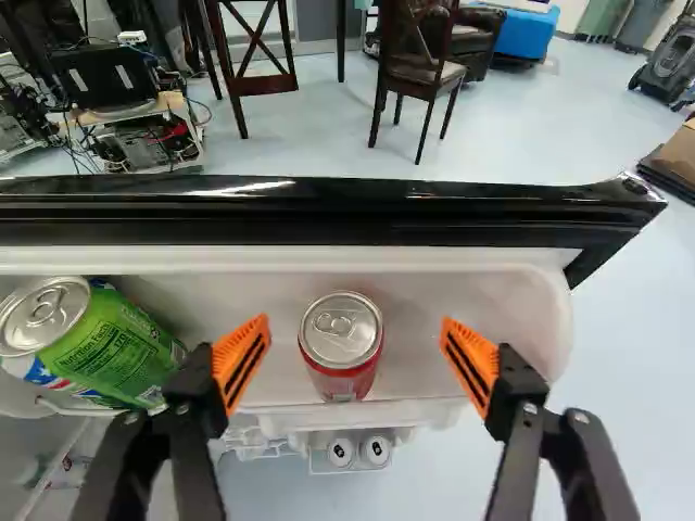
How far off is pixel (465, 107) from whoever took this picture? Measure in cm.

approximately 225.9 centimetres

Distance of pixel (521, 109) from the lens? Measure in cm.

approximately 231.9 centimetres

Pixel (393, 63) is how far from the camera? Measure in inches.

approximately 57.2 inches

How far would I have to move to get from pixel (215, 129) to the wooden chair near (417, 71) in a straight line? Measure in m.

approximately 1.377 metres

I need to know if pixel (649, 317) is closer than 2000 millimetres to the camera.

yes

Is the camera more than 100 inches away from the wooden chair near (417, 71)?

no

